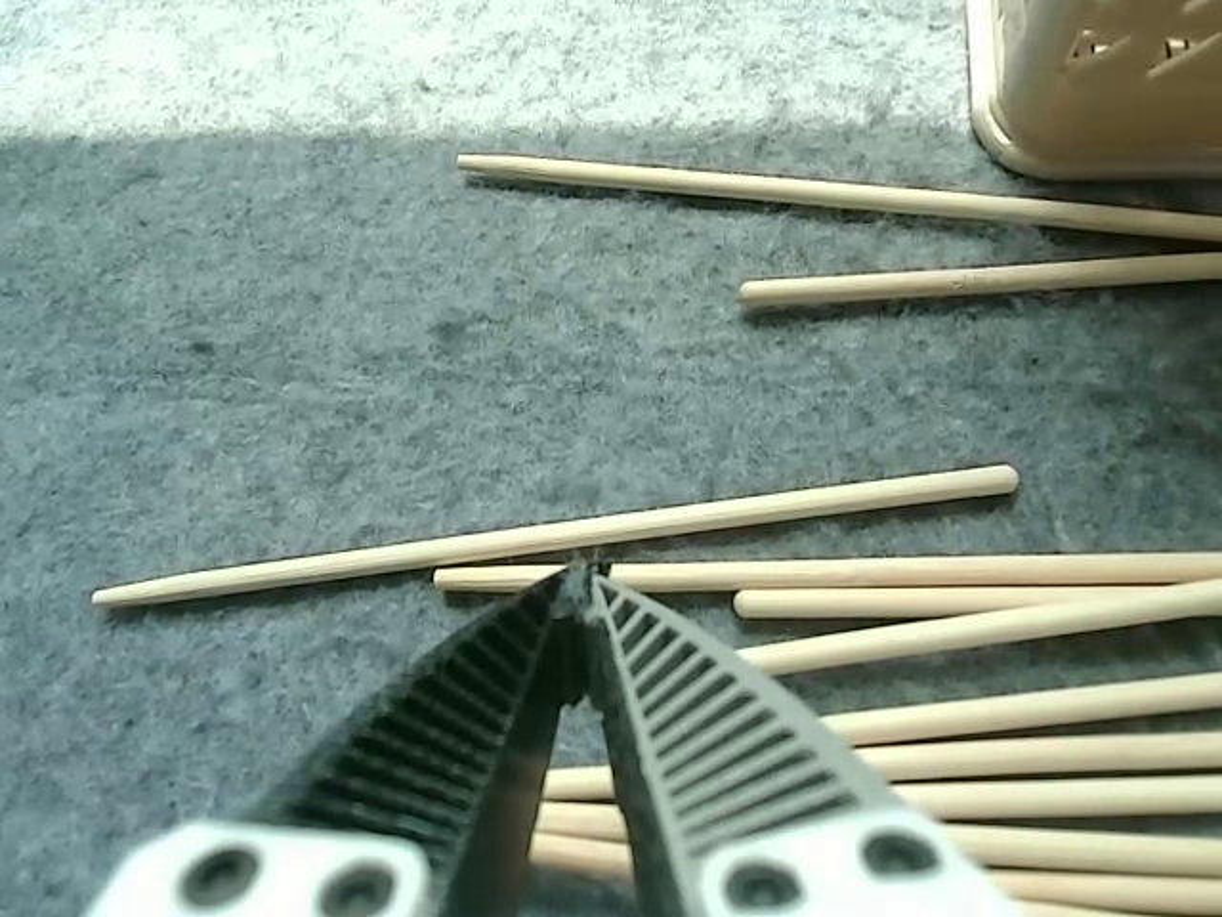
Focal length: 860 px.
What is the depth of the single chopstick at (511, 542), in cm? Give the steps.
Real span ≈ 19.3 cm
Endpoints: (92, 597), (1016, 477)
Span in pixels = √((1016 - 92)² + (597 - 477)²) = 932 px
Depth = focal length · real span / span in pixels = 860 · 19.3 / 932 = 17.8 cm
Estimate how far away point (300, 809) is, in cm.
8.1
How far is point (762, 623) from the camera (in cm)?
16.7
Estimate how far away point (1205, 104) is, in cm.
17.5
